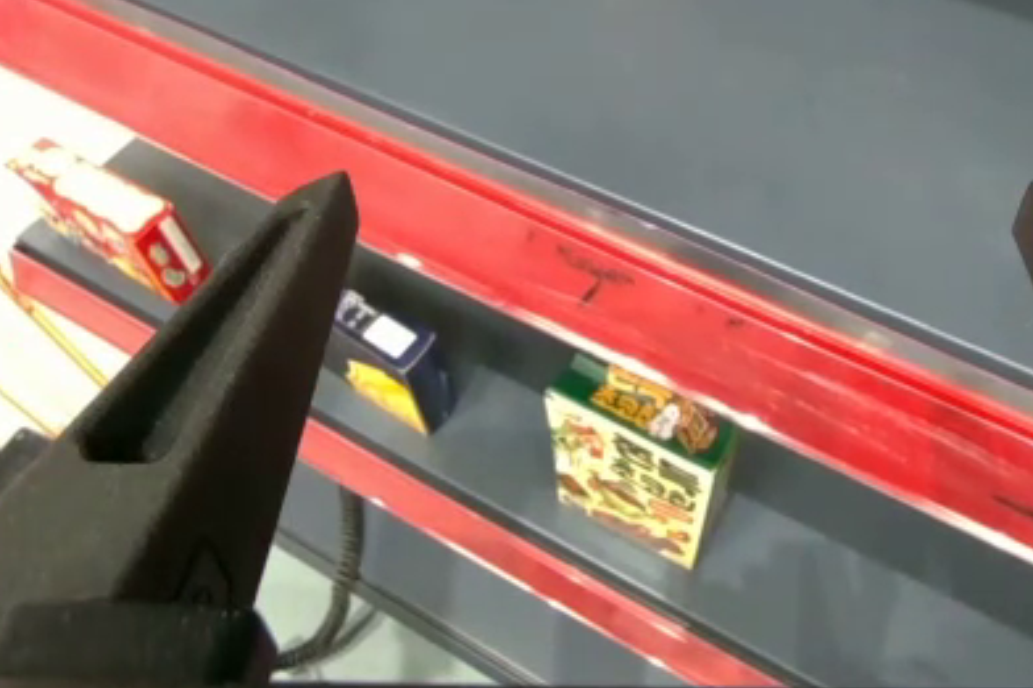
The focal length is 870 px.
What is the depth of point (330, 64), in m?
0.280
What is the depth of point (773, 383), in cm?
24.1
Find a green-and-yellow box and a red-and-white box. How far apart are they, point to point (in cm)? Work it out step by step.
Green-and-yellow box: at (641, 457), depth ≈ 49.2 cm
Red-and-white box: at (109, 220), depth ≈ 63.1 cm
Offset across the image ≈ 41.5 cm
Depth offset = 63.1 - 49.2 = 13.9 cm
Distance = sqrt(offset across the image^2 + depth offset^2) = sqrt(41.5^2 + 13.9^2) = 43.8 cm
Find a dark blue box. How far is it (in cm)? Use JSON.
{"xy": [393, 359], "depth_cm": 55.9}
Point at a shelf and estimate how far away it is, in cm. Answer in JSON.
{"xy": [847, 48], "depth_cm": 28.9}
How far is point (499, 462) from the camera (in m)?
0.621
